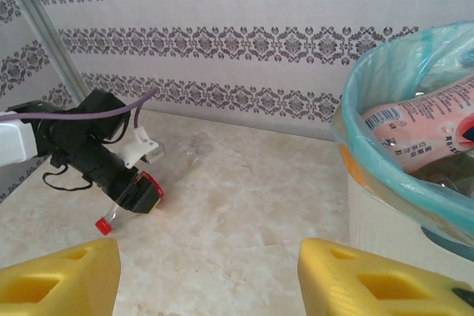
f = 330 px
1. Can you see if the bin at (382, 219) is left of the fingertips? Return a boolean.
False
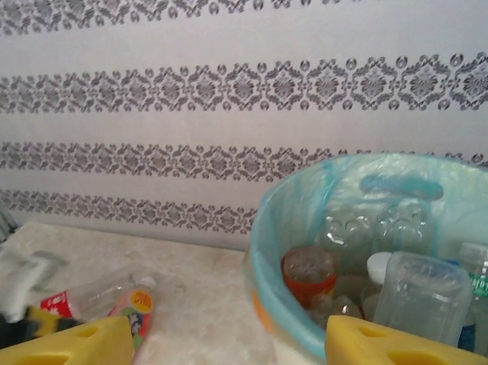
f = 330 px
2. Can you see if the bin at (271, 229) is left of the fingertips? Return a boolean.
False
